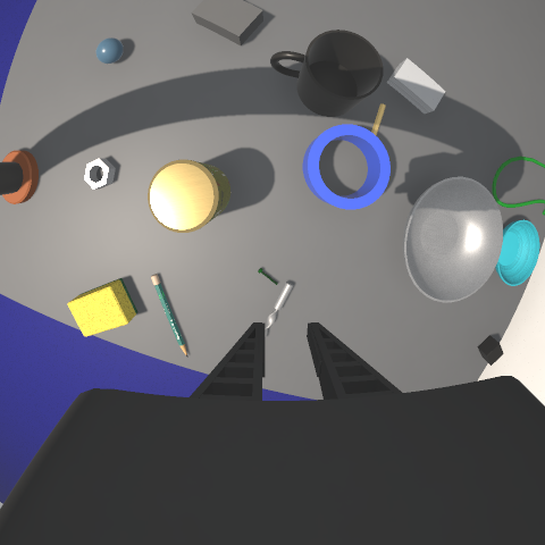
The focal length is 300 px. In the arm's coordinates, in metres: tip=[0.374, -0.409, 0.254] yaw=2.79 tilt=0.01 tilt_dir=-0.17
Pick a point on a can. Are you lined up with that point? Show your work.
Can: at (187, 194)
Where the gripper would land: (272, 222)
Offset right in the image: about -0.084 m
Offset up in the image: about 0.044 m
Image right, in the arm's axes = (cos(yaw), sin(yaw)) = (cos(2.79), sin(2.79)) = (-0.939, 0.344)
Image up, in the arm's axes = (-sin(yaw), cos(yaw)) = (-0.344, -0.939)
Move = offset right * image right + offset up * image up = -0.084 * (-0.939, 0.344) + 0.044 * (-0.344, -0.939) = (0.064, -0.070) m
New position = tip + move = (0.374, -0.409) + (0.064, -0.070) = (0.438, -0.479) m
Distance to move = sqrt(0.064^2 + (-0.070)^2) = 0.095 m
Lined up (within 0.02 m)? 0.095 >= 0.02, so no
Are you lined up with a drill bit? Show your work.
Drill bit: at (278, 305)
Where the gripper would land: (272, 222)
Offset right in the image: about 0.011 m
Offset up in the image: about -0.114 m
Image right, in the arm's axes = (cos(yaw), sin(yaw)) = (cos(2.79), sin(2.79)) = (-0.939, 0.344)
Image up, in the arm's axes = (-sin(yaw), cos(yaw)) = (-0.344, -0.939)
Move = offset right * image right + offset up * image up = 0.011 * (-0.939, 0.344) + (-0.114) * (-0.344, -0.939) = (0.029, 0.111) m
New position = tip + move = (0.374, -0.409) + (0.029, 0.111) = (0.403, -0.298) m
Distance to move = sqrt(0.029^2 + 0.111^2) = 0.115 m
Lined up (within 0.02 m)? 0.115 >= 0.02, so no
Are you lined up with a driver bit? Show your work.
Driver bit: at (378, 118)
Where the gripper would land: (272, 222)
Offset right in the image: about 0.140 m
Offset up in the image: about 0.148 m
Image right, in the arm's axes = (cos(yaw), sin(yaw)) = (cos(2.79), sin(2.79)) = (-0.939, 0.344)
Image up, in the arm's axes = (-sin(yaw), cos(yaw)) = (-0.344, -0.939)
Move = offset right * image right + offset up * image up = 0.140 * (-0.939, 0.344) + 0.148 * (-0.344, -0.939) = (-0.182, -0.091) m
New position = tip + move = (0.374, -0.409) + (-0.182, -0.091) = (0.192, -0.500) m
Distance to move = sqrt((-0.182)^2 + (-0.091)^2) = 0.203 m
Lined up (within 0.02 m)? 0.203 >= 0.02, so no
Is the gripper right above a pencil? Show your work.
Pencil: at (168, 312)
Where the gripper would land: (272, 222)
Offset right in the image: about -0.150 m
Offset up in the image: about -0.131 m
Image right, in the arm's axes = (cos(yaw), sin(yaw)) = (cos(2.79), sin(2.79)) = (-0.939, 0.344)
Image up, in the arm's axes = (-sin(yaw), cos(yaw)) = (-0.344, -0.939)
Move = offset right * image right + offset up * image up = -0.150 * (-0.939, 0.344) + (-0.131) * (-0.344, -0.939) = (0.186, 0.071) m
New position = tip + move = (0.374, -0.409) + (0.186, 0.071) = (0.560, -0.338) m
Distance to move = sqrt(0.186^2 + 0.071^2) = 0.199 m
Lined up (within 0.02 m)? 0.199 >= 0.02, so no
